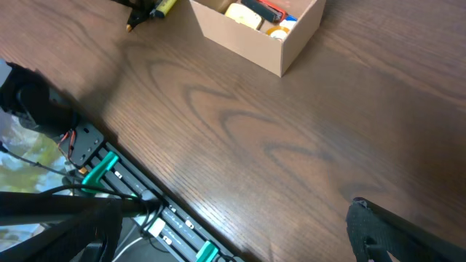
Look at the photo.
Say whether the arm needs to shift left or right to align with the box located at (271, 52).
Right.
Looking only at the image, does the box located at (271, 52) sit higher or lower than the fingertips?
Higher.
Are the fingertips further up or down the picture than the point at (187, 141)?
Down.
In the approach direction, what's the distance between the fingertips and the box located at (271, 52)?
0.344 m.
